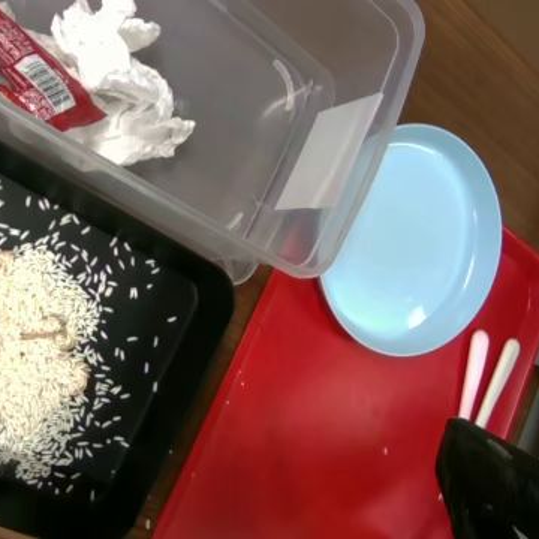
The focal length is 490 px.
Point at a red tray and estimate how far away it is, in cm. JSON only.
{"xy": [310, 466], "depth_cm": 38.5}
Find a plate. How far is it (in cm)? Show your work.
Pixel: (409, 276)
Opposite edges: (372, 348), (472, 150)
Size in pixels = √((472 - 372)² + (348 - 150)²) = 222 px
Real size ≈ 19.4 cm
Distance = focal length × real size / size in pixels = 490 × 19.4 / 222 = 42.8 cm
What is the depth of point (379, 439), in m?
0.411
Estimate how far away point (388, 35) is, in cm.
29.8
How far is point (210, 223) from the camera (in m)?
0.244
